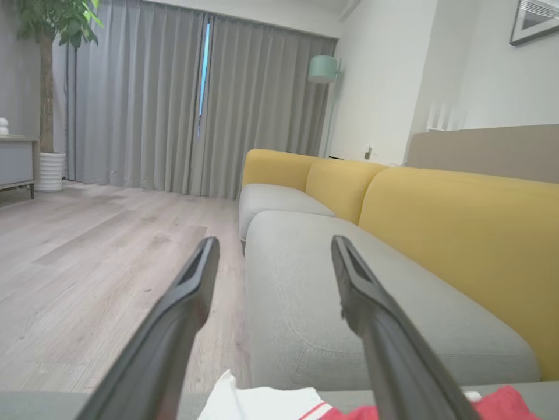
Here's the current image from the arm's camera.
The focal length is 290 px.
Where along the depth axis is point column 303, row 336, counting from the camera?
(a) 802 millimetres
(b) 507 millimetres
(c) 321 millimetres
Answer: (b) 507 millimetres
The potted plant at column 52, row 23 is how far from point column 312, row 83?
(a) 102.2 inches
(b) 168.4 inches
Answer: (a) 102.2 inches
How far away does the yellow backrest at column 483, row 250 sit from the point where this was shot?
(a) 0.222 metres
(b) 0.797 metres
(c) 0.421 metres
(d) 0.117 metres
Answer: (b) 0.797 metres
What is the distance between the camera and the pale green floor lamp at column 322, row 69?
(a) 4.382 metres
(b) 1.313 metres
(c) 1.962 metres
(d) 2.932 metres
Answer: (d) 2.932 metres
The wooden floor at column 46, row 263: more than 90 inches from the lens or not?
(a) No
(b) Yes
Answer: (a) No
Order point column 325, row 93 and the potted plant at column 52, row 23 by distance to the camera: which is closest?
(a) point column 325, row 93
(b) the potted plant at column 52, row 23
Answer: (b) the potted plant at column 52, row 23
